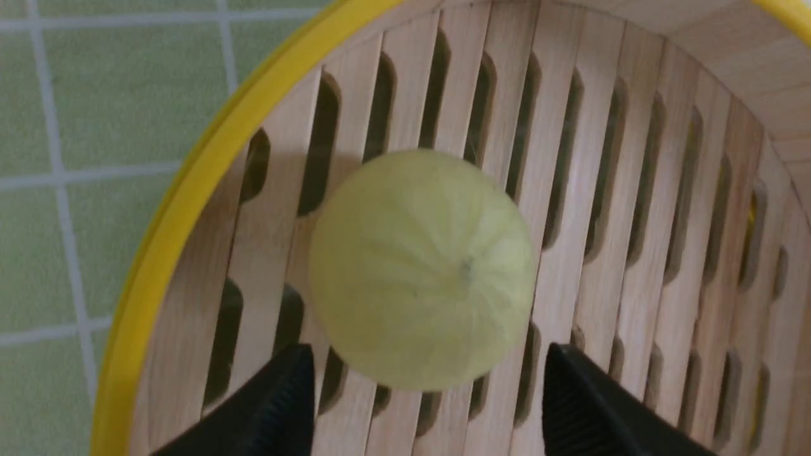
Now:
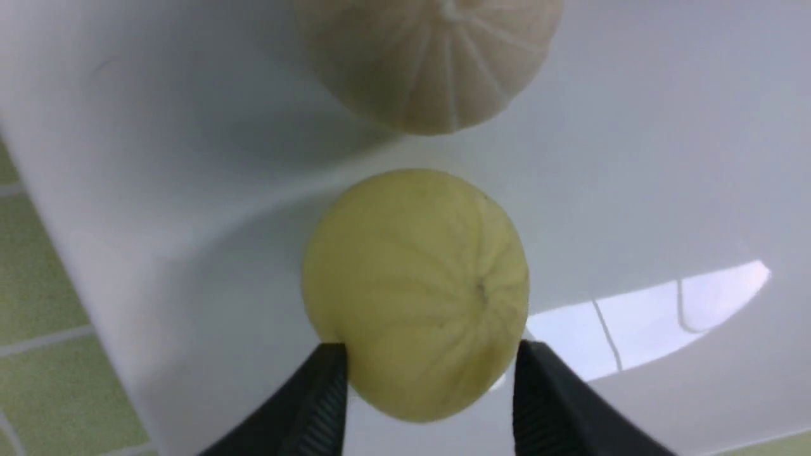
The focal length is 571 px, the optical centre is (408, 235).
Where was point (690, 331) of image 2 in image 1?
out of view
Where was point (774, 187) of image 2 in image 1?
out of view
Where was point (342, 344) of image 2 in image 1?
on the gripper
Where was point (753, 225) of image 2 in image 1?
out of view
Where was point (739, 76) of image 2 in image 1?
out of view
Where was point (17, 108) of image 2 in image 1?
out of view
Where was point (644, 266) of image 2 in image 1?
out of view
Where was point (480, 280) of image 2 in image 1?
moved
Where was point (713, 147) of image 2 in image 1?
out of view
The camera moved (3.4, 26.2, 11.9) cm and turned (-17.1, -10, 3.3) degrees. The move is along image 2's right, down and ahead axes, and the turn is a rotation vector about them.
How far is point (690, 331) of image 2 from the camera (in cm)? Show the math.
Match in image 1: out of view, so can't triangulate
Estimated depth ≈ 17.0 cm
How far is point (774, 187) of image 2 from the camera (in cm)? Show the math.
Match in image 1: out of view, so can't triangulate
Estimated depth ≈ 16.0 cm
